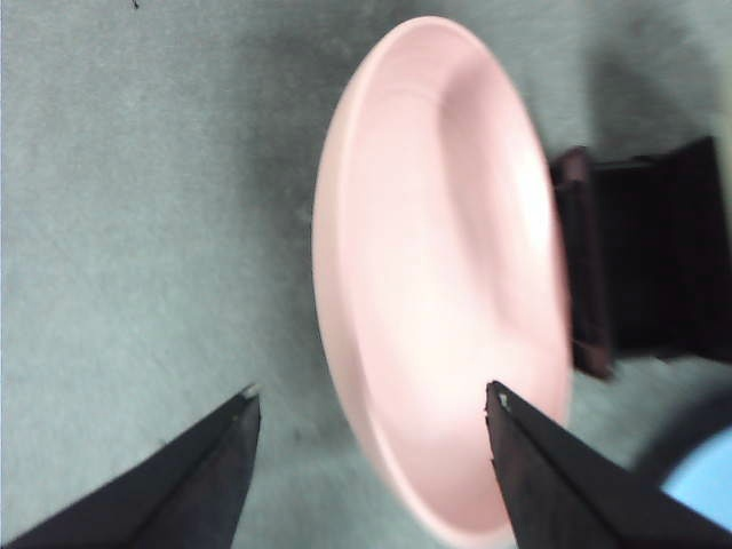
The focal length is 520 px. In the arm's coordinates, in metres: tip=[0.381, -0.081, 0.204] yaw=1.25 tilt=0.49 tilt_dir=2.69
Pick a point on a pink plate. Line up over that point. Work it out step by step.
Pink plate: at (438, 265)
Spot straight below the gripper: (372, 390)
Error right in the image ≈ 0.040 m
Error up in the image ≈ 0.052 m
Image right, in the arm's axes = (cos(yaw), sin(yaw)) = (cos(1.25), sin(1.25)) = (0.315, 0.949)
Image up, in the arm's axes = (-sin(yaw), cos(yaw)) = (-0.949, 0.315)
Move = error right * image right + error up * image up = 0.040 * (0.315, 0.949) + 0.052 * (-0.949, 0.315) = (-0.037, 0.054) m
Goal = tip + move = (0.381, -0.081) + (-0.037, 0.054) = (0.344, -0.027) m
Length of the move = sqrt((-0.037)^2 + 0.054^2) = 0.065 m
Lined up already (within 0.02 m)? 0.065 >= 0.02, so no
